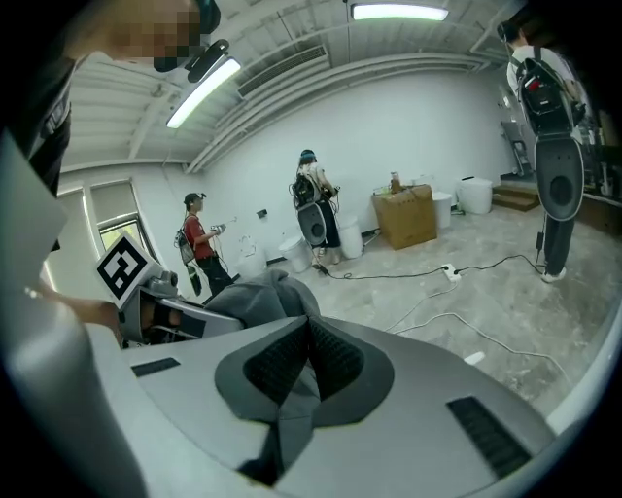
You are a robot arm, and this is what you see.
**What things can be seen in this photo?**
There are people wearing backpacks, a cardboard box, white fixtures, cables on the floor, ceiling lights, a window and a grey device in the foreground.

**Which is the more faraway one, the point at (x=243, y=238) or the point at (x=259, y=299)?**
The point at (x=243, y=238)

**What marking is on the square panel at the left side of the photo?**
It has a black and white blocky pattern, like a fiducial marker.

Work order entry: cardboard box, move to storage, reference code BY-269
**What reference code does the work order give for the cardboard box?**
BY-269

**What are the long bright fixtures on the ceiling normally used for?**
They are normally used to light up a room.

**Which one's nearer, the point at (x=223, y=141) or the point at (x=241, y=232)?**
The point at (x=223, y=141)

